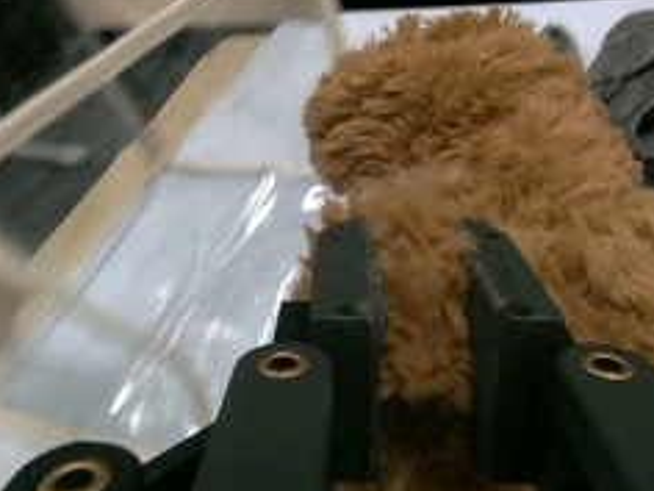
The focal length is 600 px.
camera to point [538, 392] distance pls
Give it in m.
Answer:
About 0.077 metres.
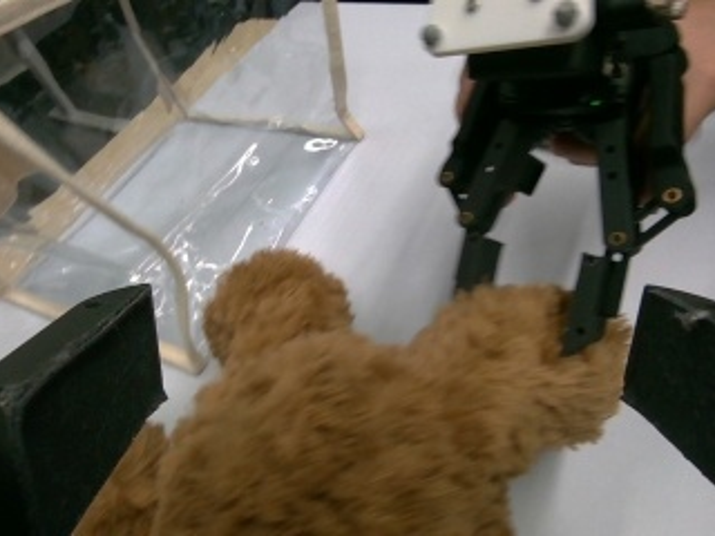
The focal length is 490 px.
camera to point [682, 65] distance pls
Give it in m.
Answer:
About 0.180 metres.
